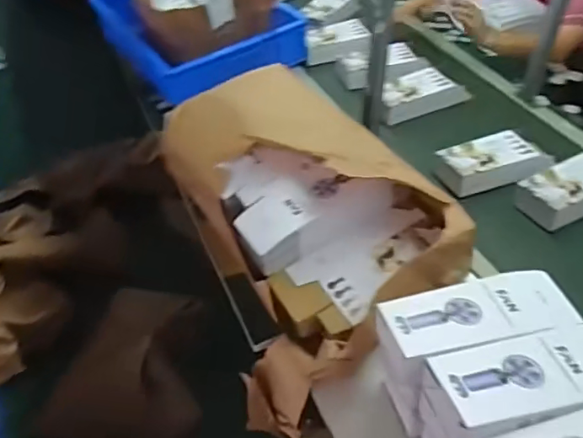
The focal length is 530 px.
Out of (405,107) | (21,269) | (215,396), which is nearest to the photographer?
(405,107)

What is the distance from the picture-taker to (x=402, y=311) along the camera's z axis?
2.215ft

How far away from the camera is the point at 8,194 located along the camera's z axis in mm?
1961

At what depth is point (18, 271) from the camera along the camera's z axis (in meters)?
1.55

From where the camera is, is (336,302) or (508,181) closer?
(336,302)

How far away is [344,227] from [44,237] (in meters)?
1.17

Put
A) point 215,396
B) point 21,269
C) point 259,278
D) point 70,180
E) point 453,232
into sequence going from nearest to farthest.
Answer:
point 453,232 < point 259,278 < point 215,396 < point 21,269 < point 70,180

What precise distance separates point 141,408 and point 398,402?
2.936 feet

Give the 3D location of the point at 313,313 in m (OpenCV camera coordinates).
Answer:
(0.034, 0.143, 0.794)

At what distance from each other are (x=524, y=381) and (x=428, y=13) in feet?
3.51

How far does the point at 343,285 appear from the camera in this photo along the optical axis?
815 millimetres

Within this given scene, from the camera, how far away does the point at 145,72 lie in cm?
146.1

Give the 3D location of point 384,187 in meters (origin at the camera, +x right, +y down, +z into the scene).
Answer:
(0.158, -0.053, 0.891)

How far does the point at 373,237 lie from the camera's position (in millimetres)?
858

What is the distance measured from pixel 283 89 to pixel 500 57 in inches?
24.36

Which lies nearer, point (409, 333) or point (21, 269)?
point (409, 333)

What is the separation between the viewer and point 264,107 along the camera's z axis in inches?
38.13

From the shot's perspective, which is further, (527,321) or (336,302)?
(336,302)

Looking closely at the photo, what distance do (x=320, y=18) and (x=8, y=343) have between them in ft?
3.52

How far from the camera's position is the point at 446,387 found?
1.923ft

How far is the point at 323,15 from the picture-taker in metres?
1.41

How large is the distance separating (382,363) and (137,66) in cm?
110.7

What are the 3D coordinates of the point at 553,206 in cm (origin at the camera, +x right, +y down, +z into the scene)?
(45.3, -2.1, 91.1)
